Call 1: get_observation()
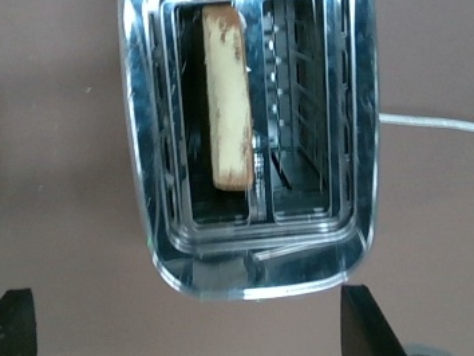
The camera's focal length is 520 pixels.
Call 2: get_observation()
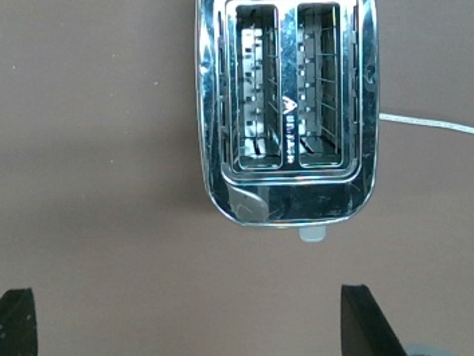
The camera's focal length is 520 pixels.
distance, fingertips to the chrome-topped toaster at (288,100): 30.1 centimetres.
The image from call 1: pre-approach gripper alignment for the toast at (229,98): Right by 1.6 centimetres, up by 5.0 centimetres.
